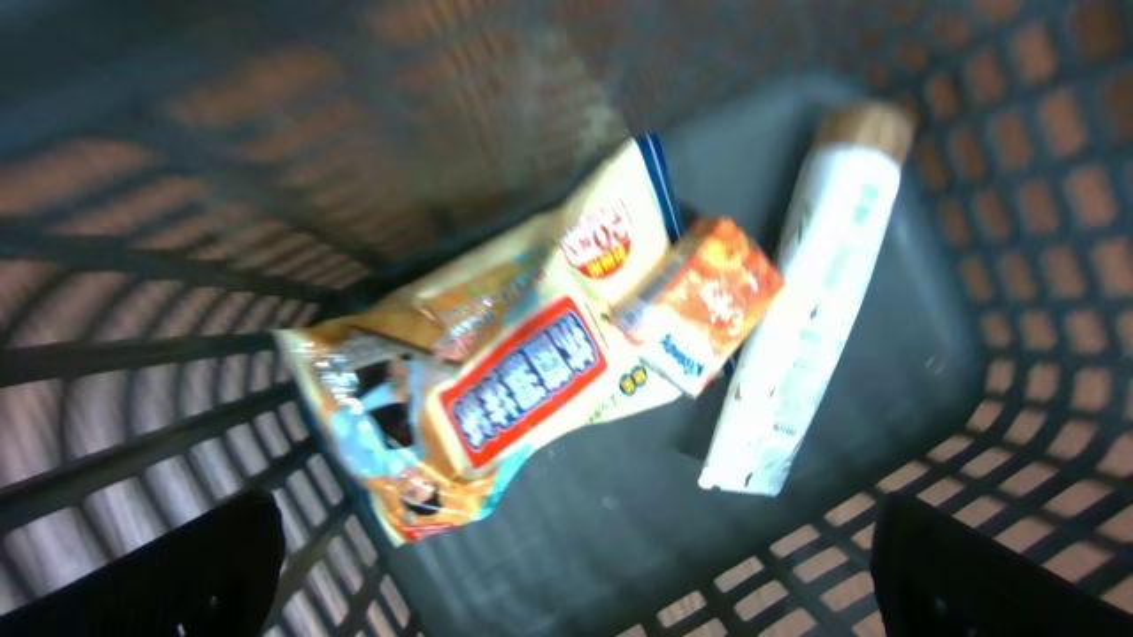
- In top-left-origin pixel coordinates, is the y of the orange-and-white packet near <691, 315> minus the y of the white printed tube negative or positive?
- Positive.
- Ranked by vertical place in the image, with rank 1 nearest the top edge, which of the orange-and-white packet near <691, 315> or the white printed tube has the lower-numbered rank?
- The white printed tube.
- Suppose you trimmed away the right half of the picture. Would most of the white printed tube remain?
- No.
